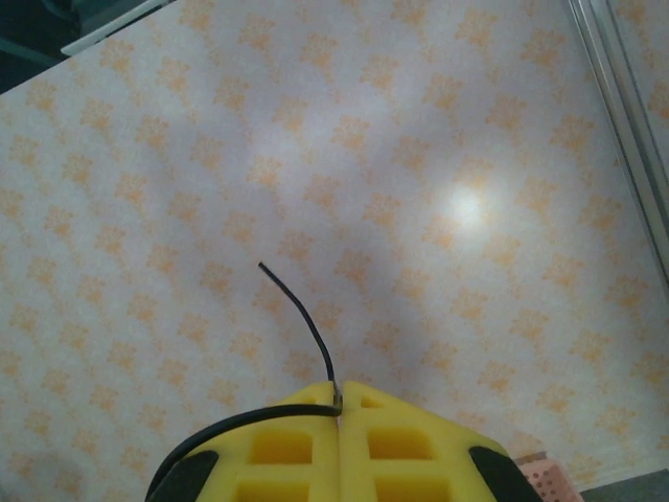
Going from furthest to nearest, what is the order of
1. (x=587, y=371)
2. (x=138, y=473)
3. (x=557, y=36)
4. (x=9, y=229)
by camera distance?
(x=138, y=473) > (x=9, y=229) > (x=587, y=371) > (x=557, y=36)

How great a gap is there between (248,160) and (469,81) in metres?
0.341

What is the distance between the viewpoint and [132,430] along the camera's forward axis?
713mm

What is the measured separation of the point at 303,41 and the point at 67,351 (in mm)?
648

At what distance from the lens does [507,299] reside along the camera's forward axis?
0.609 m

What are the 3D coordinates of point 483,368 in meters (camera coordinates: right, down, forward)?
(0.224, 0.187, 0.629)

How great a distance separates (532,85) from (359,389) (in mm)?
600

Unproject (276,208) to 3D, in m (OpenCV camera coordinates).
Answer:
(-0.095, -0.060, 0.627)

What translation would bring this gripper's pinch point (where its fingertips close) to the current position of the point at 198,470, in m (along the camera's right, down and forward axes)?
(-0.021, -0.002, -0.034)

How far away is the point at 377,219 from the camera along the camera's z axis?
24.12 inches

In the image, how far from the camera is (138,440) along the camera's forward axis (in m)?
0.715

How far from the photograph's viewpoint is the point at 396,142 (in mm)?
593

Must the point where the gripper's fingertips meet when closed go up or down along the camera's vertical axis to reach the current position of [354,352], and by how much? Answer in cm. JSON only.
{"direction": "down", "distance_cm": 13.2}

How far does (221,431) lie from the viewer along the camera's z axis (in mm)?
70

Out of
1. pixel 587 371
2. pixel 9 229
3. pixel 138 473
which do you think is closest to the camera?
pixel 587 371

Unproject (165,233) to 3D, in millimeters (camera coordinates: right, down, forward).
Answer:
(-277, -22, 653)

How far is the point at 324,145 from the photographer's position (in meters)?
0.605

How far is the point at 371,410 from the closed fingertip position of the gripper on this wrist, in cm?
1.9

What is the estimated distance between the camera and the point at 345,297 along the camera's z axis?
0.636 metres

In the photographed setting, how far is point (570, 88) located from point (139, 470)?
3.047 ft

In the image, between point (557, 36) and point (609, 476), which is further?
point (609, 476)

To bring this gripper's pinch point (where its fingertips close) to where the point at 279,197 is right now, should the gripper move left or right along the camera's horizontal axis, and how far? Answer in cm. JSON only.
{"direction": "left", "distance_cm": 9.0}

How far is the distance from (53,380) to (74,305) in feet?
0.484

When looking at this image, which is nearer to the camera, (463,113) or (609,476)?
(463,113)

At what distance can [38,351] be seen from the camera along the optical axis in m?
0.709

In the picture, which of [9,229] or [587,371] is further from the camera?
[9,229]

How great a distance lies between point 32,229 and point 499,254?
0.753 meters
